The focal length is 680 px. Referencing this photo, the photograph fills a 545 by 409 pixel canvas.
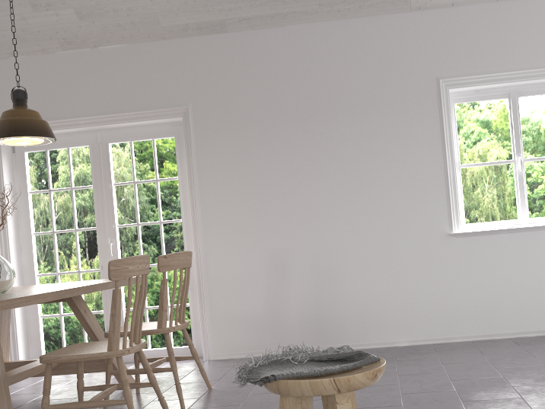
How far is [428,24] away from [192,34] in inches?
74.5

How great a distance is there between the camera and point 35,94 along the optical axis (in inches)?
229

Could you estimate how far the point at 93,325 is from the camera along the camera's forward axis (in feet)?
14.8

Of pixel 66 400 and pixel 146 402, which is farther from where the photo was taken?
pixel 66 400

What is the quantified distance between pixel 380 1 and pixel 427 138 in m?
1.13

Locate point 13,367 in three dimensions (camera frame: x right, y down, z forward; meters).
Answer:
(-1.76, 1.11, 4.68)

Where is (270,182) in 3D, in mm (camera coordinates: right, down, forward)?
(-13, -177, 5489)

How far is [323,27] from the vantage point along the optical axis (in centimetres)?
548

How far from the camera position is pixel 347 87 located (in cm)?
543

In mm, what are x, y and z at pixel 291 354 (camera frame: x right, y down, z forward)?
(66, 528, 2355)

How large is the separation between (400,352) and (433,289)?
1.95ft

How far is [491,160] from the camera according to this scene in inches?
214

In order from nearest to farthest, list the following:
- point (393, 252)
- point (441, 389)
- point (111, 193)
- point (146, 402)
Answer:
point (441, 389)
point (146, 402)
point (393, 252)
point (111, 193)

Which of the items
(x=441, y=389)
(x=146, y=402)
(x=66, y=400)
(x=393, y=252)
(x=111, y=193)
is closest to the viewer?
(x=441, y=389)

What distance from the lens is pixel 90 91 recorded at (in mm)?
5748

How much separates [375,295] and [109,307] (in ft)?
7.47

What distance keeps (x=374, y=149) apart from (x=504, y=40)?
4.32ft

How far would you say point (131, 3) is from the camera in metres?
5.40

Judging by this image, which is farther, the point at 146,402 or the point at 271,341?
the point at 271,341

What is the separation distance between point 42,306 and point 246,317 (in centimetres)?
184

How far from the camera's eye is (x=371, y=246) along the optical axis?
5.34 m

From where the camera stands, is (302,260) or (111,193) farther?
(111,193)

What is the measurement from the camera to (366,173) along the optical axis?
5.38m
